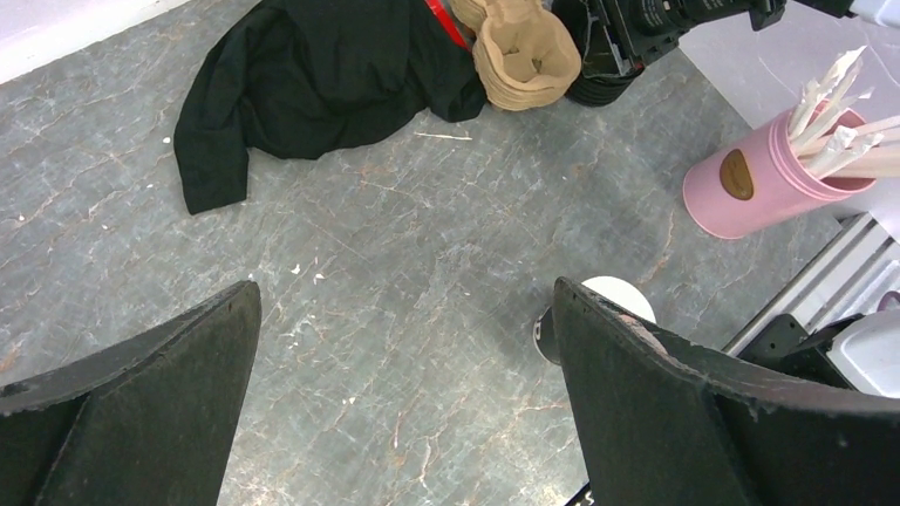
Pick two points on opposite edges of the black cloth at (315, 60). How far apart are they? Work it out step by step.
Actual span ≈ 29.8 cm
Opposite edges: (183, 108), (435, 18)
Apparent span = sqrt((435 - 183)^2 + (108 - 18)^2) = 268 px
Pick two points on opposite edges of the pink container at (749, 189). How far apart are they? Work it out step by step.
Actual span ≈ 9.8 cm
Opposite edges: (752, 131), (790, 216)
Apparent span = sqrt((790 - 752)^2 + (216 - 131)^2) = 93 px
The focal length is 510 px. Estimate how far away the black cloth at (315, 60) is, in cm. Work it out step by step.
Depth = focal length * actual span / apparent span = 510 * 29.8 / 268 = 56.7 cm
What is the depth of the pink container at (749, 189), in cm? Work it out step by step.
Depth = focal length * actual span / apparent span = 510 * 9.8 / 93 = 53.7 cm
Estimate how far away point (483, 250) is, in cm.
56.9
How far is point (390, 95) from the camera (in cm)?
56.0
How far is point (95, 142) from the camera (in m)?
0.538
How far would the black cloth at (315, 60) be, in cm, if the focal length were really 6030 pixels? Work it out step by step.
Depth = focal length * actual span / apparent span = 6030 * 29.8 / 268 = 670.5 cm
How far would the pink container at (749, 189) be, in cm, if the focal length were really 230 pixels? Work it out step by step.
Depth = focal length * actual span / apparent span = 230 * 9.8 / 93 = 24.2 cm
